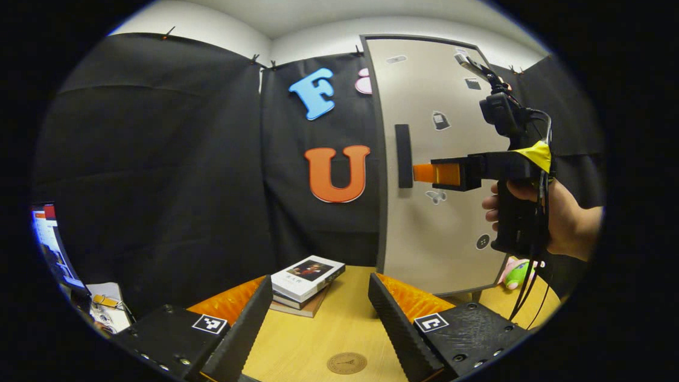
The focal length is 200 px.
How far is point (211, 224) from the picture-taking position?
67.0cm

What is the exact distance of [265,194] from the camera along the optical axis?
0.945 metres

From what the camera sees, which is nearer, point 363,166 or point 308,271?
point 308,271

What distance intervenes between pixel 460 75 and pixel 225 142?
2.977 feet

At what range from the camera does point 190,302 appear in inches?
19.89

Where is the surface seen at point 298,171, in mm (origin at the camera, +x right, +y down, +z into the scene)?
(-197, -106, 912)

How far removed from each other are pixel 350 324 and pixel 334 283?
0.261m

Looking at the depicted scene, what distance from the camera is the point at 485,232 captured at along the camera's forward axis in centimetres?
35.7

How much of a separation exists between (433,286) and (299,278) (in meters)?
0.396

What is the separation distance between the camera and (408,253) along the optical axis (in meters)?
0.398

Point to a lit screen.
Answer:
(49, 239)

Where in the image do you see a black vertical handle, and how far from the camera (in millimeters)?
(403, 155), 375 millimeters

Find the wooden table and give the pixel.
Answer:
(314,342)

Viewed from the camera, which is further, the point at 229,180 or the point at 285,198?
the point at 285,198

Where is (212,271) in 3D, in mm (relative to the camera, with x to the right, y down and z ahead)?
(-548, 402, 643)

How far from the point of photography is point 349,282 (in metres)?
0.694

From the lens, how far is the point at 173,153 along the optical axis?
0.517 m

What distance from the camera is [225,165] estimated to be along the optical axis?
73.1 cm

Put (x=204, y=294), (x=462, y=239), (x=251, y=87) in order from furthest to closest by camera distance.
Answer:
(x=251, y=87) > (x=204, y=294) > (x=462, y=239)

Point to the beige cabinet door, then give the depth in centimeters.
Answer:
[441, 215], 37.7 centimeters

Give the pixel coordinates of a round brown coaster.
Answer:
(347,362)

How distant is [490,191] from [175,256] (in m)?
1.040
